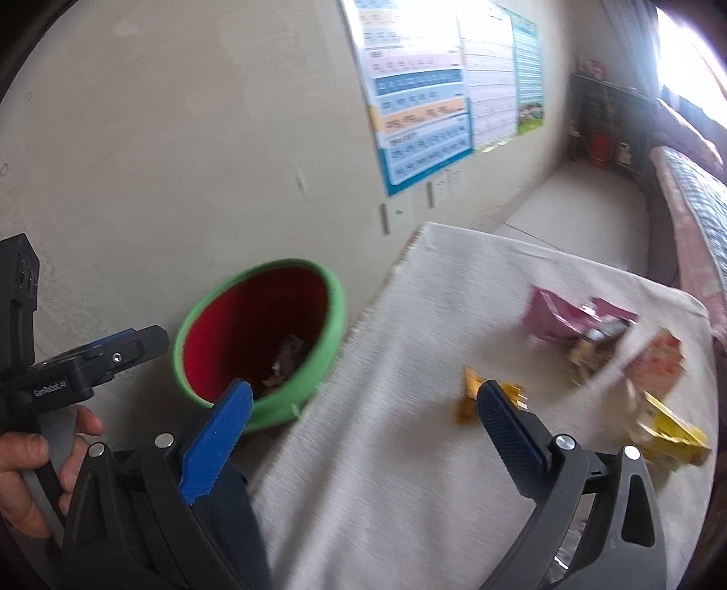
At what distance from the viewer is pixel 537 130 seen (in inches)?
38.26

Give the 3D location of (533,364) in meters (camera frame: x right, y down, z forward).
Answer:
(0.173, 0.059, 0.244)

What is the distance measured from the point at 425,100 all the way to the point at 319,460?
0.732 metres

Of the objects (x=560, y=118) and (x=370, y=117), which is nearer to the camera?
(x=370, y=117)

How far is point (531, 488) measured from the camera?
5.9 centimetres

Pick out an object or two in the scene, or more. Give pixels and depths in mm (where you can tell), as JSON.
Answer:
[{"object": "yellow box", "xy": [673, 436]}, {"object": "yellow candy wrapper", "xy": [468, 400], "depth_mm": 215}, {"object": "pink packet", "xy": [564, 318], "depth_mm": 233}, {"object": "pale printed wrapper", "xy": [659, 359]}]

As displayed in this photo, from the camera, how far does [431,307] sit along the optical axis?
318mm

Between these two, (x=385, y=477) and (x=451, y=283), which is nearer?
(x=385, y=477)

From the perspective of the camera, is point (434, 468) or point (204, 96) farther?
point (204, 96)

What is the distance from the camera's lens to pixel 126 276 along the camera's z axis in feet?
1.074

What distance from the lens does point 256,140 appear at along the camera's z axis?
37.0 centimetres

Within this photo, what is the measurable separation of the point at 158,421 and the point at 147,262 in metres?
0.378

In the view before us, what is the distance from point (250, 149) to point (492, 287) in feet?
1.364

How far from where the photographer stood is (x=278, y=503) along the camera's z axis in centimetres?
20.2

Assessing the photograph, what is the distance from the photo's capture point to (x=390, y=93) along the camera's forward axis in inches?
18.28

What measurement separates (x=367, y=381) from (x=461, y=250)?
0.744 ft

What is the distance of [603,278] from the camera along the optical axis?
0.922ft

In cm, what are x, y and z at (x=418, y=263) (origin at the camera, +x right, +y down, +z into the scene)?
(7.4, -5.7, 36.9)
